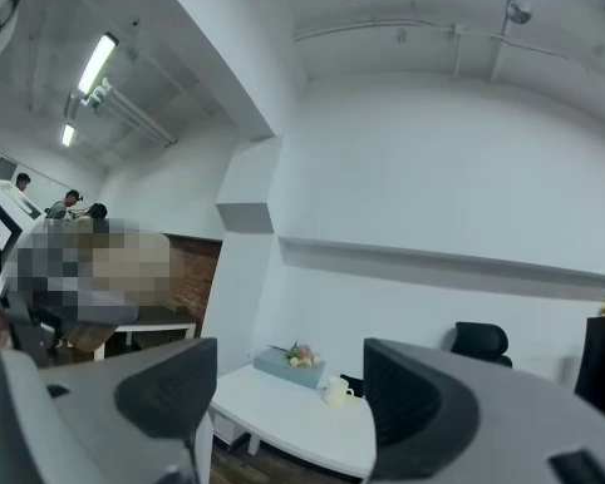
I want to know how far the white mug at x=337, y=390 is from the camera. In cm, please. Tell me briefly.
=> 62.3 cm.
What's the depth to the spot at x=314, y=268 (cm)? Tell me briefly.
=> I'd estimate 120.6 cm.
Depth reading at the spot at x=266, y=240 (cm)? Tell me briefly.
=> 115.5 cm or so.
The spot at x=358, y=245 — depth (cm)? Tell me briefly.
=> It's roughly 102.7 cm from the lens.
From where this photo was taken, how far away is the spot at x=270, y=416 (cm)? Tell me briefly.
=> Approximately 47.4 cm.
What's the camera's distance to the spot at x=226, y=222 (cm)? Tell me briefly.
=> It's roughly 125.2 cm from the lens.
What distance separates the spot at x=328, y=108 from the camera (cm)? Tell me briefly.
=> It's 141.1 cm away.
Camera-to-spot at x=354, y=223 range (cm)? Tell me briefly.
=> Its depth is about 104.0 cm.
